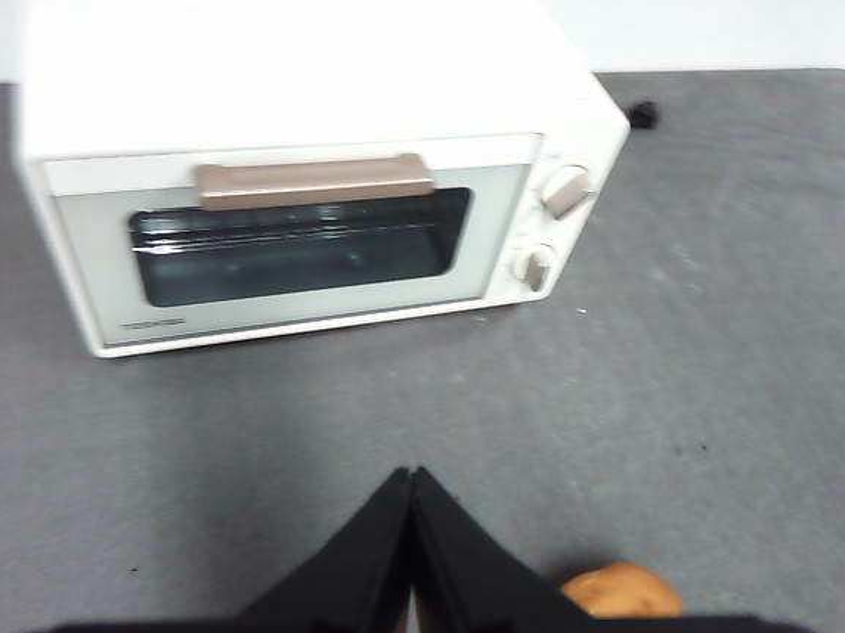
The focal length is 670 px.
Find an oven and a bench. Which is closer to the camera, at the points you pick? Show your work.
Oven: pixel (309, 177), depth ≈ 37.6 cm
Bench: pixel (695, 371), depth ≈ 59.5 cm
Depths: 37.6 < 59.5
Answer: oven
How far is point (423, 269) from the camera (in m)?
0.509
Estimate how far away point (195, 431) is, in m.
0.485
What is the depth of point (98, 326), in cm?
45.2
